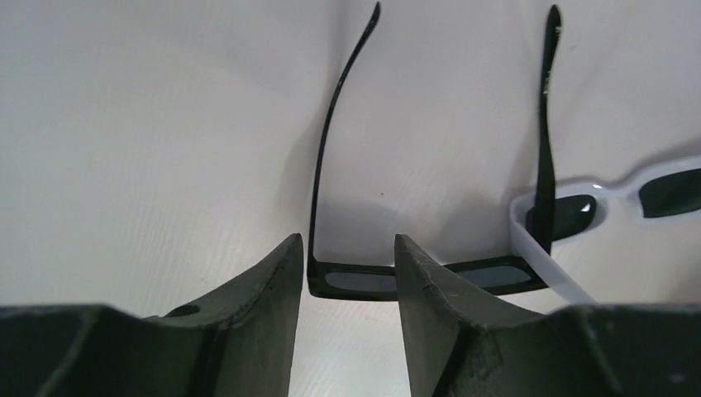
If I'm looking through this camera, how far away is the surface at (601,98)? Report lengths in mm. About 210 millimeters.
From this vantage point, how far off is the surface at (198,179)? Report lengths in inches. About 8.1 inches.
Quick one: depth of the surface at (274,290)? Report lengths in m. About 0.092 meters.
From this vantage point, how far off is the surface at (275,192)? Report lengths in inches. About 8.3 inches.
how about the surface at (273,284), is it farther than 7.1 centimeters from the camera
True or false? True.
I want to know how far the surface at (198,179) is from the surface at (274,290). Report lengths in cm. About 13.6 centimeters.
